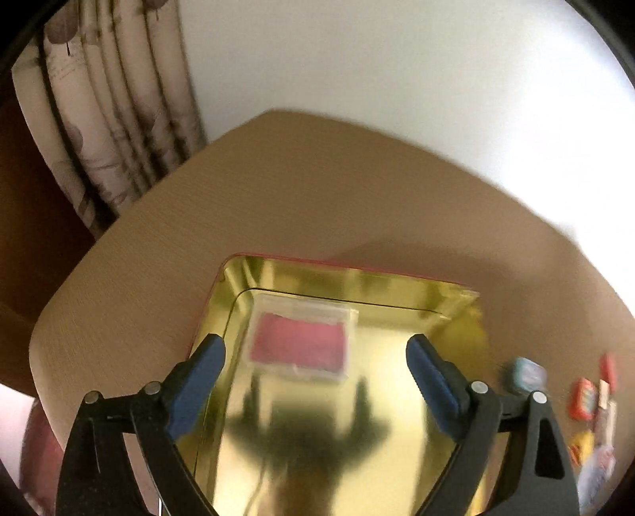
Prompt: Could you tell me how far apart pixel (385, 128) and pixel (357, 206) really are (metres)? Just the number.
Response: 0.221

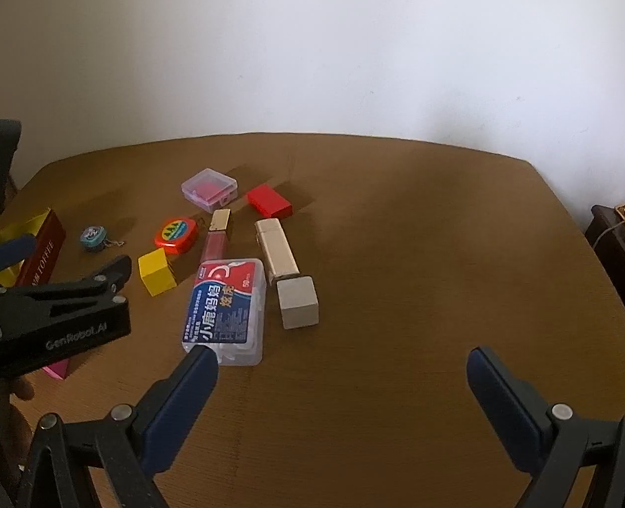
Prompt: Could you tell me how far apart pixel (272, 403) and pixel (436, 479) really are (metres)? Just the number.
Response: 0.141

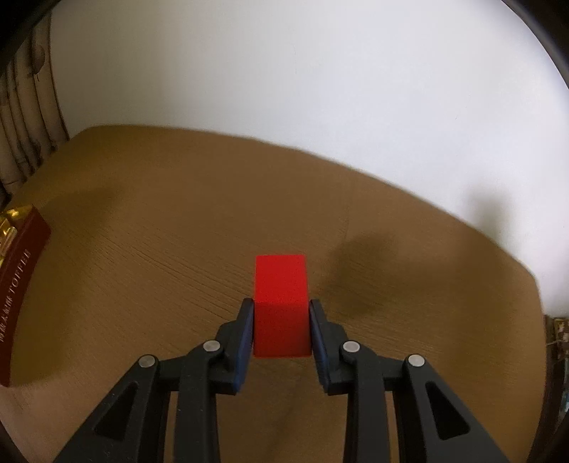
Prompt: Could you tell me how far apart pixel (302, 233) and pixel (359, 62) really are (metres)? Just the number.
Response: 0.222

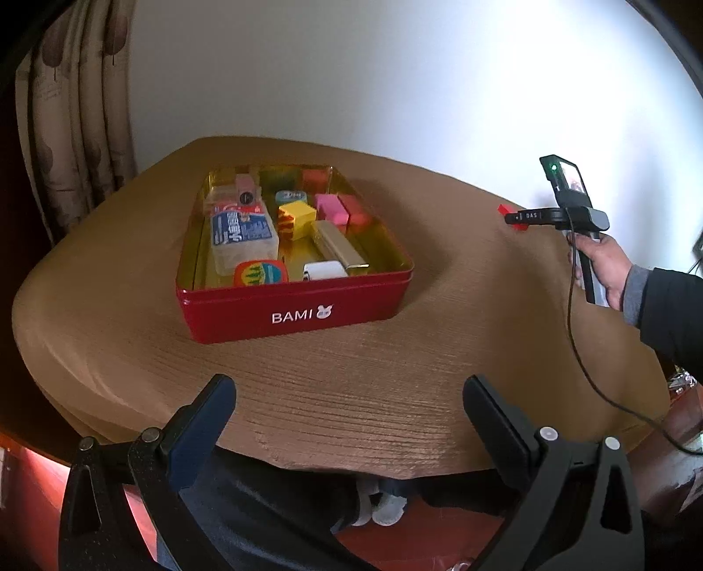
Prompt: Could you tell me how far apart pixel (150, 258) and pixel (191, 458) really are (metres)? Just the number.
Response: 0.273

